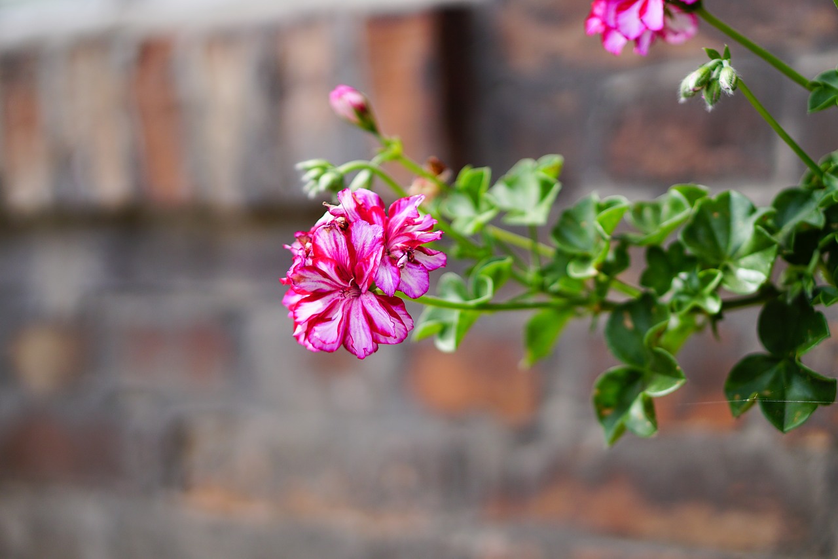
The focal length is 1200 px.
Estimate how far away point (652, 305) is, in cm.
50.1
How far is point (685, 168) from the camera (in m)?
0.78
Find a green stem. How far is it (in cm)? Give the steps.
Position in the image: (507, 305)
Endpoints: (413, 299), (614, 305)
Span in the image = sqrt((614 - 413)^2 + (305 - 299)^2) = 201 px
Physical span: about 8.1 cm
Depth = focal length * physical span / span in the image = 1200 * 8.1 / 201 = 48.4 cm
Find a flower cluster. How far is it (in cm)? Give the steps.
Position in the image: (358, 272)
Endpoints: (306, 346), (415, 196)
Span in the image = sqrt((415 - 306)^2 + (346 - 196)^2) = 185 px
Physical span: about 6.6 cm
Depth = focal length * physical span / span in the image = 1200 * 6.6 / 185 = 42.8 cm
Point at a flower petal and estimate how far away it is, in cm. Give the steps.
Position in the image: (365, 251)
Endpoints: (364, 290), (366, 223)
Span in the image = sqrt((366 - 364)^2 + (290 - 223)^2) = 67 px
Physical span: about 2.4 cm
Depth = focal length * physical span / span in the image = 1200 * 2.4 / 67 = 43.0 cm
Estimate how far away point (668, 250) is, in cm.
50.8
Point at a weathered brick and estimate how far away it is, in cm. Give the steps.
Position in the image: (91, 127)
Endpoints: (86, 41), (96, 206)
Span in the image = sqrt((96 - 86)^2 + (206 - 41)^2) = 165 px
Physical span: about 13.1 cm
Depth = focal length * physical span / span in the image = 1200 * 13.1 / 165 = 95.3 cm
